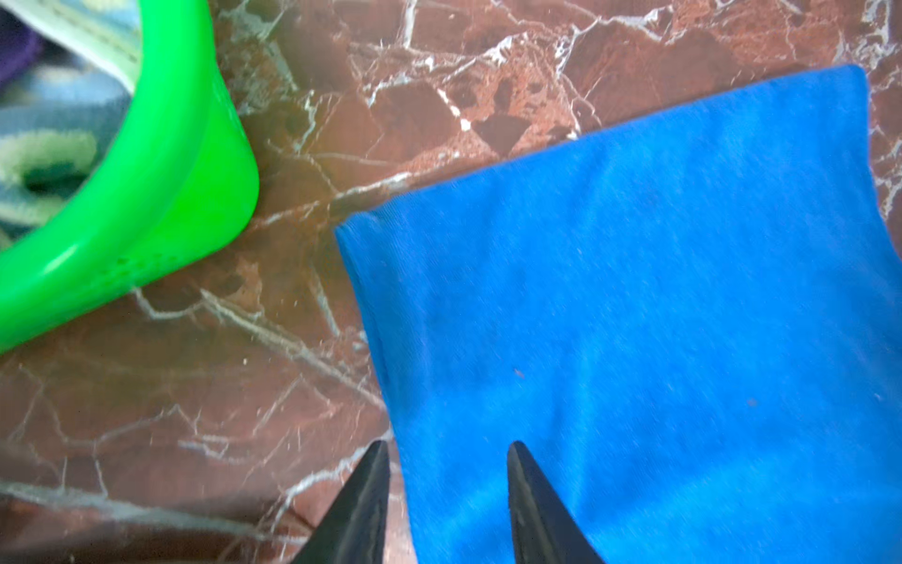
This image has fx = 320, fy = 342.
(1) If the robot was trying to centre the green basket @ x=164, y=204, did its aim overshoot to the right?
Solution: Yes.
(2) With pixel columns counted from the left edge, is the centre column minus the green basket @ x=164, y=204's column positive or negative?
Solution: Positive.
